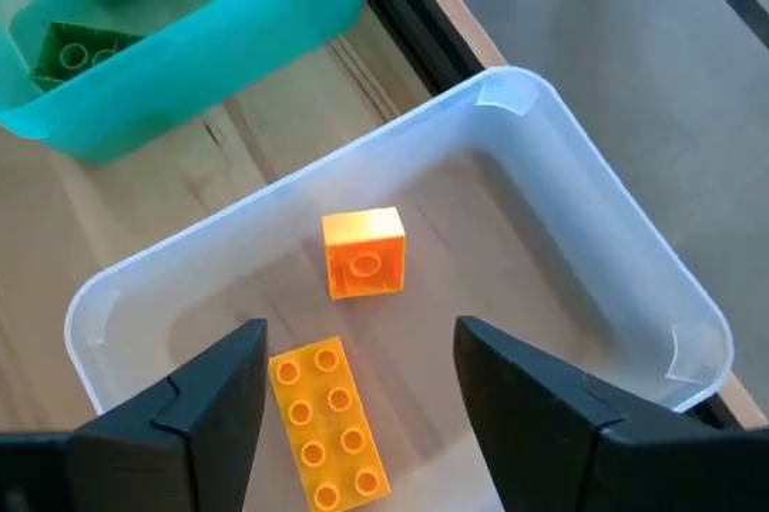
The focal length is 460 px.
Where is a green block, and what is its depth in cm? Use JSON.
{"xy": [77, 47], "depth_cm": 22.1}
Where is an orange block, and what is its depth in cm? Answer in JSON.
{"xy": [331, 438], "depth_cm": 17.8}
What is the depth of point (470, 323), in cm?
10.0
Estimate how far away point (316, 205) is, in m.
0.22
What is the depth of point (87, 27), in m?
0.23
